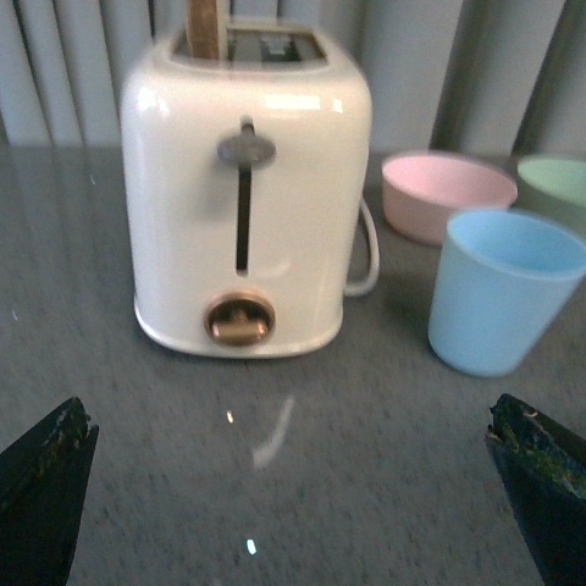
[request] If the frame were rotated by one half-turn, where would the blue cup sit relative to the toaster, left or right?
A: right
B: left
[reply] B
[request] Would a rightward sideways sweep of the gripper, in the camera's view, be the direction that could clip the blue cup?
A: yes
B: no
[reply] A
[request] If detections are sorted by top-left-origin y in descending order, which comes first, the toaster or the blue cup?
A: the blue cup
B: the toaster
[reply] A
